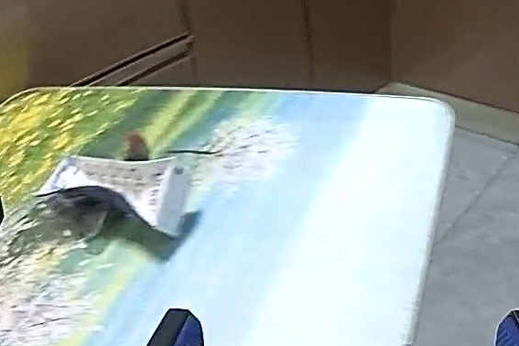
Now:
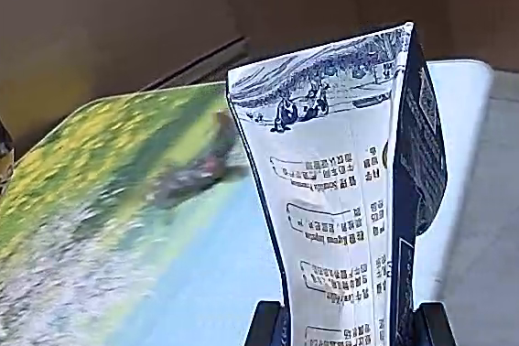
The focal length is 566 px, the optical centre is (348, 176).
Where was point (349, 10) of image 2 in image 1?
[294, 16]
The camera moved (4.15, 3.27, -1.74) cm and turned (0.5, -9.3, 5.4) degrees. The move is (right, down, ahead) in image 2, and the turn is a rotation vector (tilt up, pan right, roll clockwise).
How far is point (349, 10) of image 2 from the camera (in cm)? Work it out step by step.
Match in image 1: (294, 16)
Lens distortion: too large to triangulate
Depth ≈ 112.0 cm
